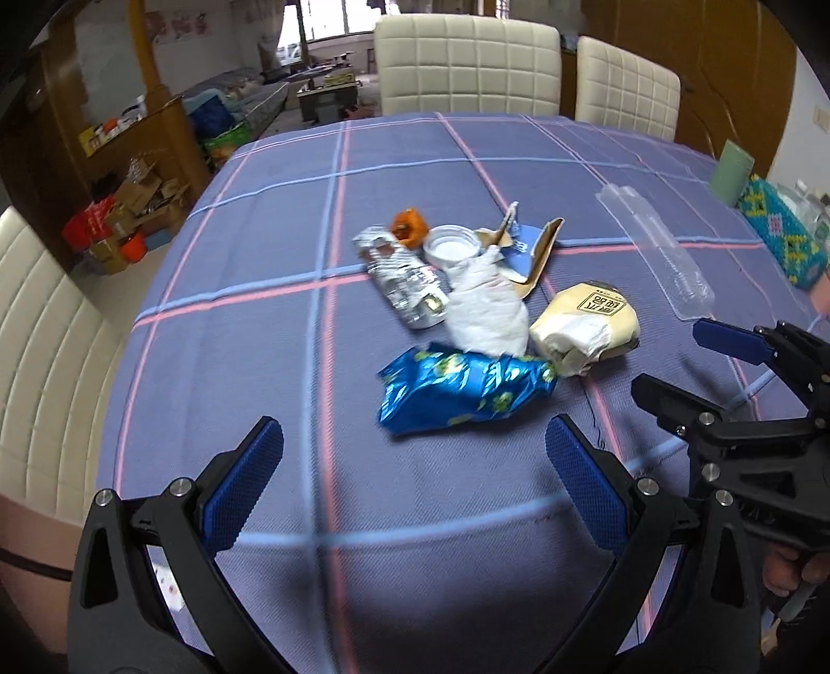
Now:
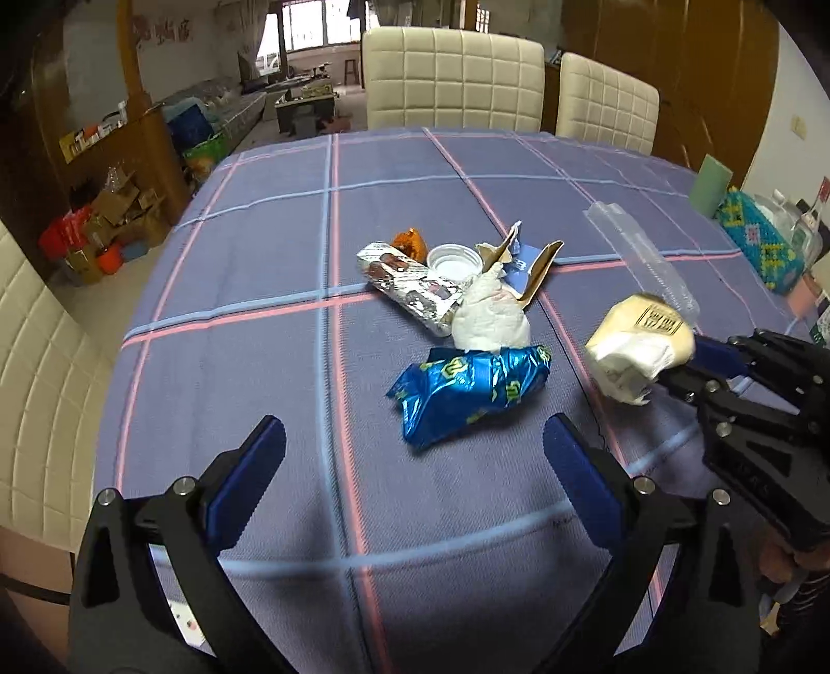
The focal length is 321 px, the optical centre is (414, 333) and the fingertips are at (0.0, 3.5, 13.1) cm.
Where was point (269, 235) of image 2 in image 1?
[274, 219]
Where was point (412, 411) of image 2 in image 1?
[395, 397]
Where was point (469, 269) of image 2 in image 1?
[467, 251]
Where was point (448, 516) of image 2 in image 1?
[424, 503]
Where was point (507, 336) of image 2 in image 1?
[503, 324]
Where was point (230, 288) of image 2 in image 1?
[233, 271]
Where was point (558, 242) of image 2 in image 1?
[558, 220]
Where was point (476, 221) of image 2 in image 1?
[482, 202]
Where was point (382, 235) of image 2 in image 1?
[384, 218]
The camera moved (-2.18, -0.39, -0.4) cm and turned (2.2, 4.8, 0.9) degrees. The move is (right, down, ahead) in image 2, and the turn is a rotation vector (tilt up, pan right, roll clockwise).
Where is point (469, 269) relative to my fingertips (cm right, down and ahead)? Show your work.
Match in image 1: (467, 251)
Lens distortion: small
Corrected for the turn = (467, 251) rotated by (-2.2, -4.8, -0.9) degrees = (438, 264)
Parallax in x = 438 - 469 = -31 px
Pixels from centre = 438 - 414 = 24 px
Depth = (focal length × move right - pixels from centre × move ahead) / parallax = (321 × (-2.18) - 24 × (-0.4)) / (-31) = (-699.78 - (-9.6)) / (-31) = -690.18 / (-31) = 22.3 cm
Right of the camera = (x - centre x) × depth / focal length = (469 - 414) × 22.3 / 321 = 3.8 cm
Down from the camera = (y - centre y) × depth / focal length = (269 - 333) × 22.3 / 321 = -4.4 cm
From the fingertips = (right, down, depth) - fingertips = (3.8, -4.4, 22.3) - (0.0, 3.5, 13.1) = (3.8, -7.9, 9.2) cm
Between the fingers? no
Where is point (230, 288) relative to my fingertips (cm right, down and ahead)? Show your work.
Match in image 1: (233, 271)
Lens distortion: significant, but it mostly cancels in the depth
Corrected for the turn = (233, 271) rotated by (-2.2, -4.8, -0.9) degrees = (196, 284)
Parallax in x = 196 - 230 = -34 px
Pixels from centre = 196 - 414 = -218 px
Depth = (focal length × move right - pixels from centre × move ahead) / parallax = (321 × (-2.18) - (-218) × (-0.4)) / (-34) = (-699.78 - 87.2) / (-34) = -786.98 / (-34) = 23.1 cm
Right of the camera ≈ -15.2 cm
Down from the camera ≈ -3.7 cm
From the fingertips = (right, down, depth) - fingertips = (-15.2, -3.7, 23.1) - (0.0, 3.5, 13.1) = (-15.2, -7.2, 10.0) cm
Between the fingers? no
